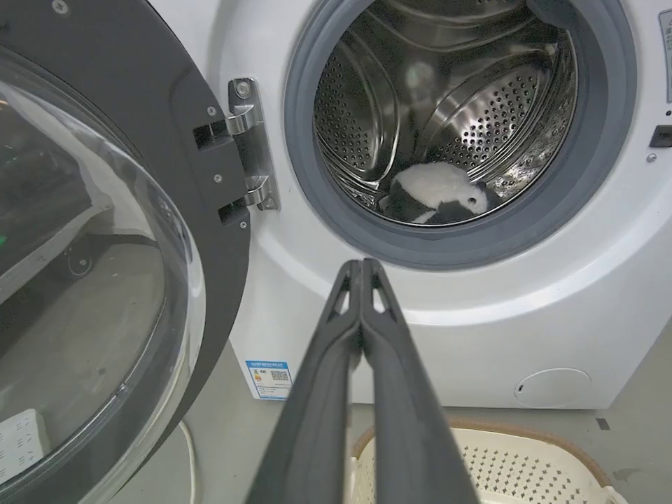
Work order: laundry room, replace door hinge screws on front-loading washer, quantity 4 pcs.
- Could you tell me how far apart the white power strip at (x=12, y=440) and pixel (x=434, y=68) really are?
- 73.6 cm.
- depth of pixel (x=200, y=124) relative to pixel (x=89, y=63), how much more
- 7.3 cm.
- What's the camera-distance offset of pixel (x=431, y=344) beyond pixel (x=70, y=225)?
- 24.9 cm.
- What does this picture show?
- A gripper points toward an open front-loading washing machine with a soft white and dark grey item in its drum, and a cream perforated basket sits on the floor below.
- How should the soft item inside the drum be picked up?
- Pinch a raised fold of it gently and lift it out clear of the door rim.
- What depth would a depth sensor at the camera report for the white power strip at (x=12, y=440)?
- 26.8 cm.
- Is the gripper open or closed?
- The gripper looks closed, or very nearly so, with its finger tips together.
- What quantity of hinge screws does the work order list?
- 4 pcs
